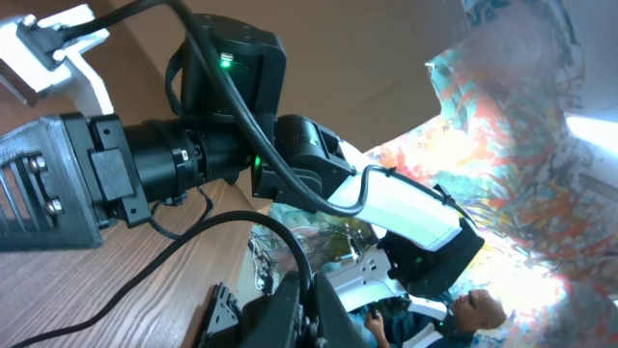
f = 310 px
<question>Depth to point [363, 92], please.</question>
<answer>Its depth is about 868 mm.</answer>
<question>Depth to point [569, 102], please.</question>
<answer>Its depth is about 2243 mm.</answer>
<question>Depth to point [603, 266], please.</question>
<answer>Its depth is about 2736 mm.</answer>
